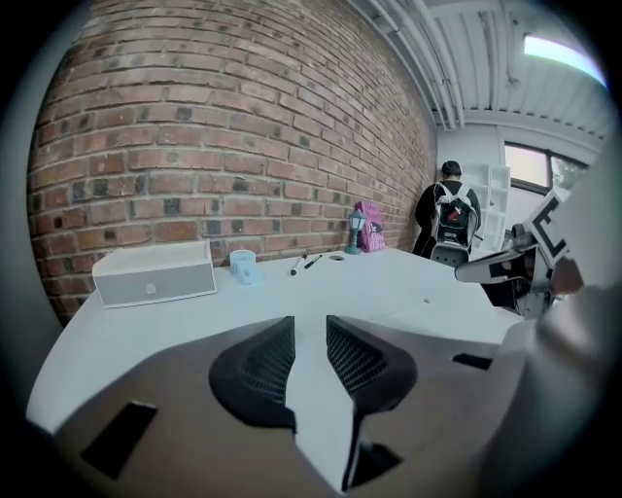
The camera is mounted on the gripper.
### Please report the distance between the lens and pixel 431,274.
17.7 inches

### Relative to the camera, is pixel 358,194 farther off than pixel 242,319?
yes

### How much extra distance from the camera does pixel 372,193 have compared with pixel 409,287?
15.2 inches

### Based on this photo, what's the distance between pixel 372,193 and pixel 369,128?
13.5 inches

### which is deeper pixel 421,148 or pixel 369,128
pixel 421,148

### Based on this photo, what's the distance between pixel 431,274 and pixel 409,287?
7.6 inches

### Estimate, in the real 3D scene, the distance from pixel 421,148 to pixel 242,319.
77.7 inches

